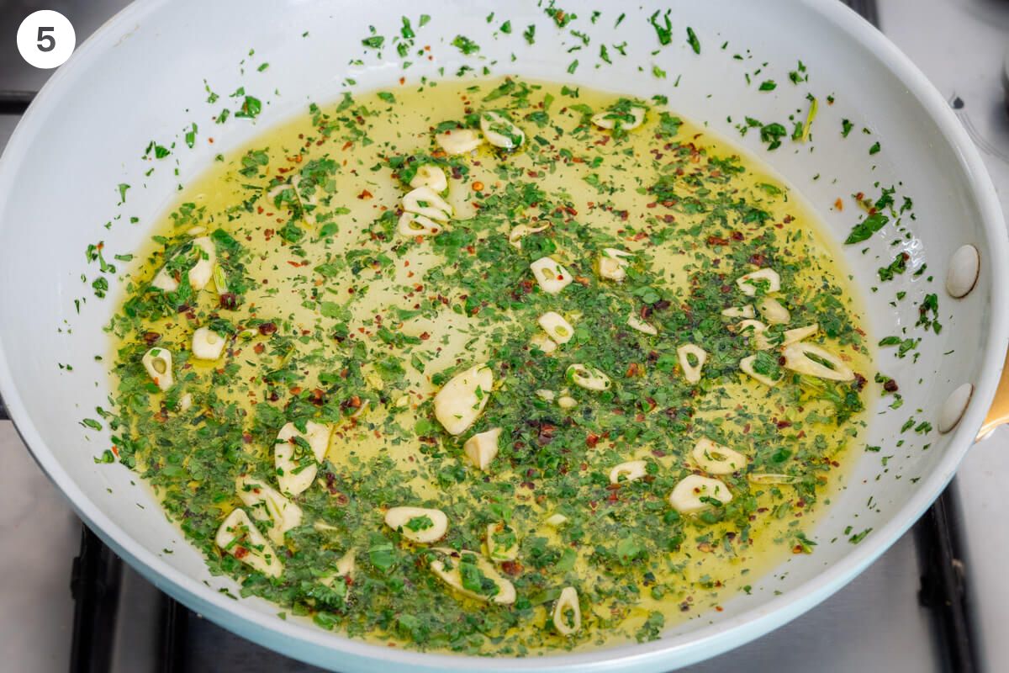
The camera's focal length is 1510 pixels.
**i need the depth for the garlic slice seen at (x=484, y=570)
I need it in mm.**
Somewhere near 434 millimeters.

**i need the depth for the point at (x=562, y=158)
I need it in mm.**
Somewhere near 536 millimeters.

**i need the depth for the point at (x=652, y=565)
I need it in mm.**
Somewhere near 441 millimeters.

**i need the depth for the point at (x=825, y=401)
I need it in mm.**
Somewhere near 478 millimeters.

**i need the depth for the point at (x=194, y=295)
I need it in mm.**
Somewhere near 494 millimeters.

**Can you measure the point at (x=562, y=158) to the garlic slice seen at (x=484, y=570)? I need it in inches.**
approx 6.6 inches

